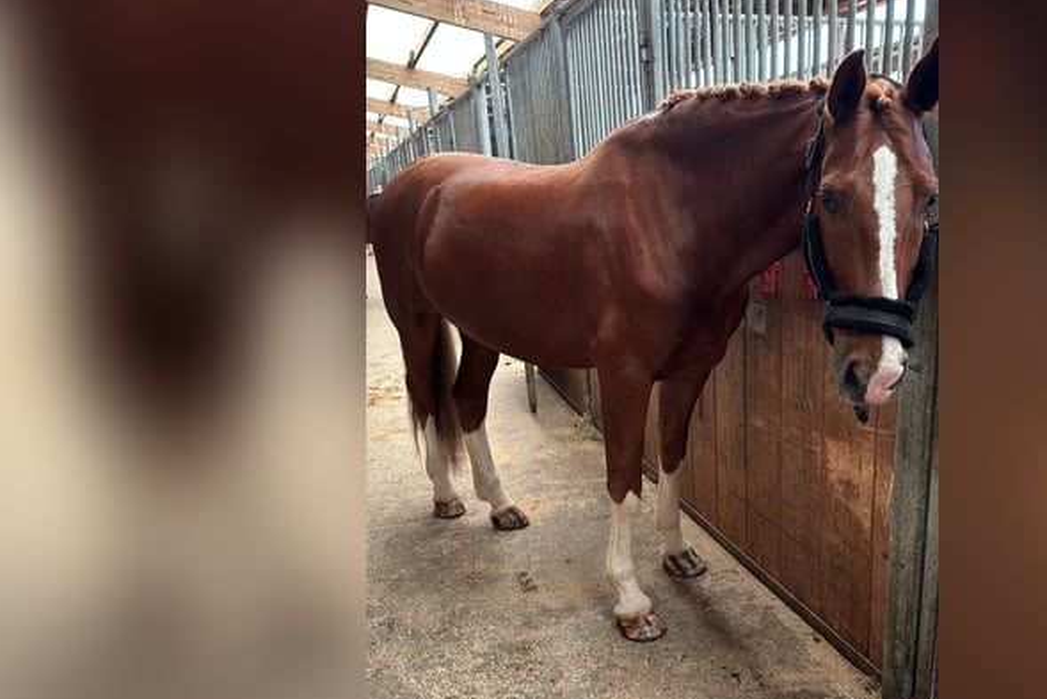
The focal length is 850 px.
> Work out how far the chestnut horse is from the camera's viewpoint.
~256 cm.
